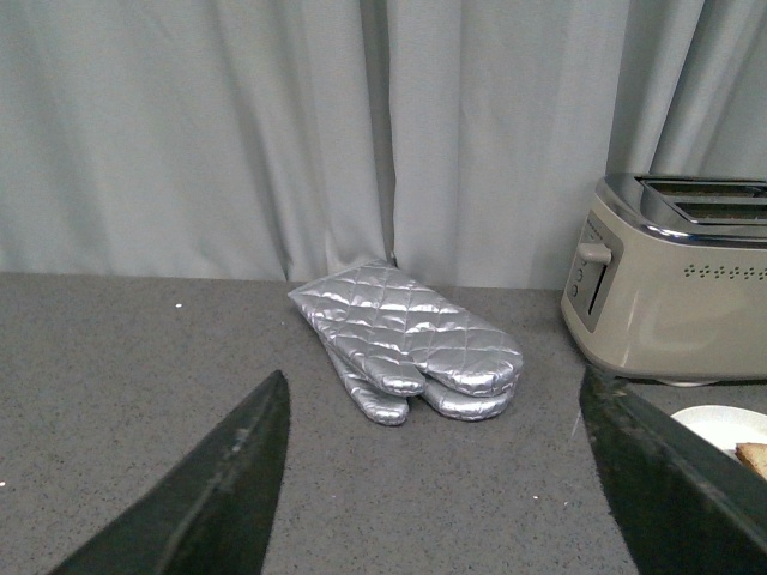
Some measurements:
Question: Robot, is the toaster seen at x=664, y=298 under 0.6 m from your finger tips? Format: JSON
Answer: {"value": true}

